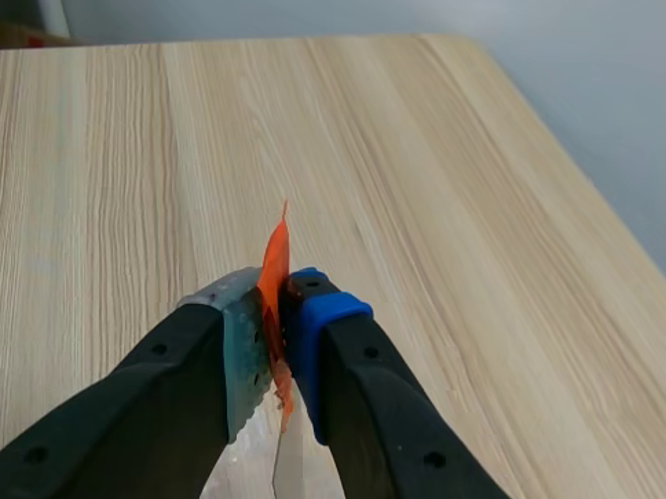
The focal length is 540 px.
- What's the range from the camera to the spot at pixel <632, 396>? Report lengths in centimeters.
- 39.0 cm or so.
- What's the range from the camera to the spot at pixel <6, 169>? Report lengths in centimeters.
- 46.9 cm or so.
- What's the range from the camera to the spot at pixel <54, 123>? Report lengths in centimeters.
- 51.4 cm or so.
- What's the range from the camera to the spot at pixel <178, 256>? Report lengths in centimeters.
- 42.9 cm or so.
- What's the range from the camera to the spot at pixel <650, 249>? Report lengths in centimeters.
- 81.4 cm or so.
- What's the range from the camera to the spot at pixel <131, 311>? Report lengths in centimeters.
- 39.1 cm or so.
